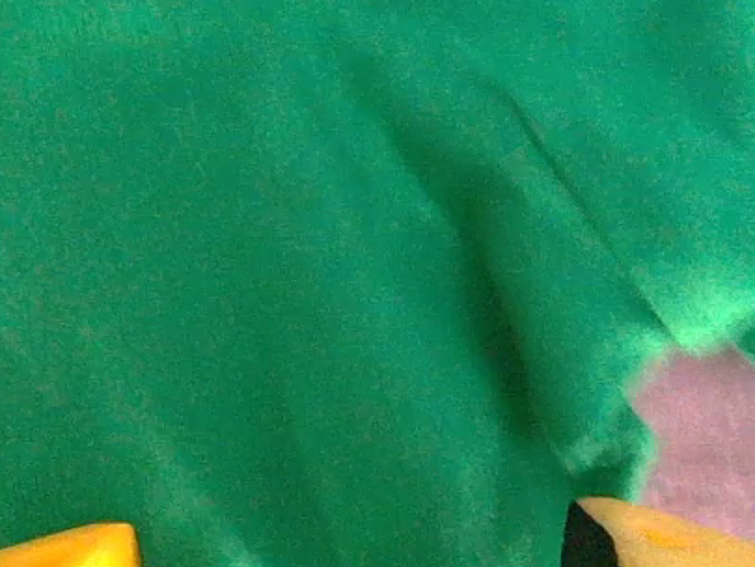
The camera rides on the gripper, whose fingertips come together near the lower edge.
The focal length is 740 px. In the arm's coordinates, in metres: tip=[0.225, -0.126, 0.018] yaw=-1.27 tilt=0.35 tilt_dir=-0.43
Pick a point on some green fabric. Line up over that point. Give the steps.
Green fabric: at (247, 191)
Spot straight below the gripper: (335, 509)
Gap right in the picture ~ -0.010 m
Gap up in the picture ~ 0.044 m
Picture right, in the arm's axes = (cos(yaw), sin(yaw)) = (cos(-1.27), sin(-1.27)) = (0.296, -0.955)
Picture up, in the arm's axes = (-sin(yaw), cos(yaw)) = (0.955, 0.296)
Move = gap right * picture right + gap up * picture up = -0.010 * (0.296, -0.955) + 0.044 * (0.955, 0.296) = (0.039, 0.023) m
Target = tip + move = (0.225, -0.126) + (0.039, 0.023) = (0.264, -0.103) m
Length of the move = sqrt(0.039**2 + 0.023**2) = 0.045 m
Lined up already (within 0.02 m)? 0.045 >= 0.02, so no
